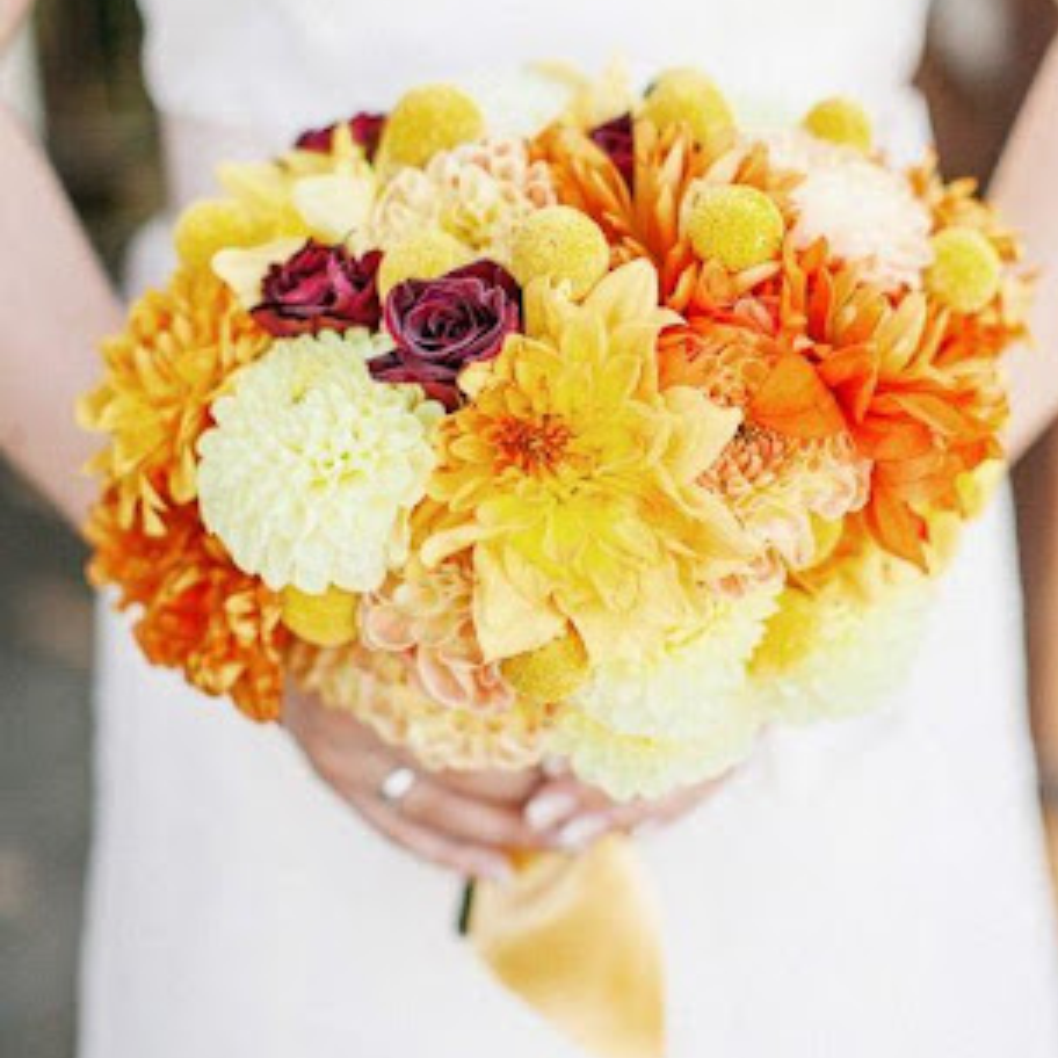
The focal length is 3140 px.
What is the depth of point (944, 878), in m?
1.255
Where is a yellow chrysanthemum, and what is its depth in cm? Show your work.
Location: (586, 478)
Edges: (589, 652), (607, 276)
Apparent size = sqrt((607 - 589)**2 + (652 - 276)**2) = 376 px
Physical size ~ 10.9 cm
Distance = focal length * physical size / apparent size = 3140 * 10.9 / 376 = 91.0 cm
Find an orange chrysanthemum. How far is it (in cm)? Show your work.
Location: (899, 391)
Edges: (823, 248), (962, 509)
Apparent size = sqrt((962 - 823)**2 + (509 - 248)**2) = 296 px
Physical size ~ 8.9 cm
Distance = focal length * physical size / apparent size = 3140 * 8.9 / 296 = 94.4 cm
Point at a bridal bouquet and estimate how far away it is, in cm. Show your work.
Location: (558, 426)
Edges: (106, 488), (997, 370)
Apparent size = sqrt((997 - 106)**2 + (488 - 370)**2) = 899 px
Physical size ~ 27.4 cm
Distance = focal length * physical size / apparent size = 3140 * 27.4 / 899 = 95.7 cm
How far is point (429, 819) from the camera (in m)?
1.101
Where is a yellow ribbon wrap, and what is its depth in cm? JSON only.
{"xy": [582, 955], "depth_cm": 113.4}
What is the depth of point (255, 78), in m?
1.203
